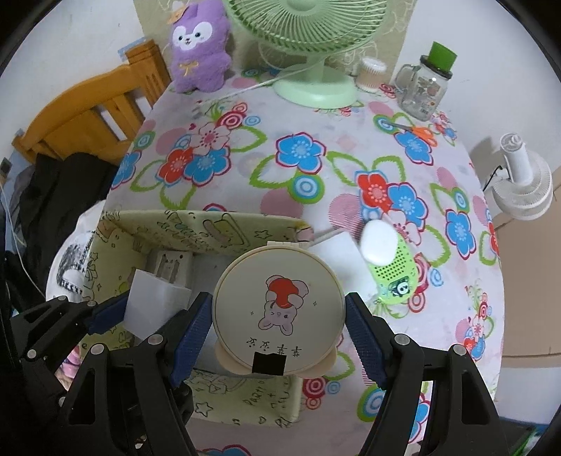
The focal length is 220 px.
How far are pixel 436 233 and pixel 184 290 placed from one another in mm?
323

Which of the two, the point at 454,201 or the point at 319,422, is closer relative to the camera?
the point at 319,422

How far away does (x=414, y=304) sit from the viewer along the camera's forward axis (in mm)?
225

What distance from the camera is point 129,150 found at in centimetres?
31.5

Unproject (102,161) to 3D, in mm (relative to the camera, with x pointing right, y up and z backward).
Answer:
(-703, 314, -607)

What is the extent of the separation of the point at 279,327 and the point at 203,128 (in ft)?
1.135

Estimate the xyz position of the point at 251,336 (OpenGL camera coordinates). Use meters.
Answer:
(-0.015, -0.052, -0.108)

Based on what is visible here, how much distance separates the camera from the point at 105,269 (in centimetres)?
16.1

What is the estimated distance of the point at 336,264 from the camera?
214mm

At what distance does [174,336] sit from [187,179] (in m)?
0.263

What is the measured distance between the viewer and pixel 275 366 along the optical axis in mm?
104

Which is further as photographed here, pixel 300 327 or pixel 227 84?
pixel 227 84

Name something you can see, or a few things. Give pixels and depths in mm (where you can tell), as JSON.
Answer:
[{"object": "white fan", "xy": [522, 185]}, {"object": "green lid", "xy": [441, 57]}, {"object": "round cream compact", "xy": [278, 312], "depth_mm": 111}, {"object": "cotton-swab tub", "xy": [371, 75], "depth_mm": 326}, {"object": "purple plush toy", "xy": [199, 48]}, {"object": "wooden chair", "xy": [87, 116]}]

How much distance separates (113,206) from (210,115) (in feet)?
0.766

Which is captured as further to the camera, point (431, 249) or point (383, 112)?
point (383, 112)

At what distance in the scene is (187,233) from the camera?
0.181m

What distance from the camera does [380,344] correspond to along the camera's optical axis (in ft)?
0.231

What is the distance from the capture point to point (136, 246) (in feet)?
0.676
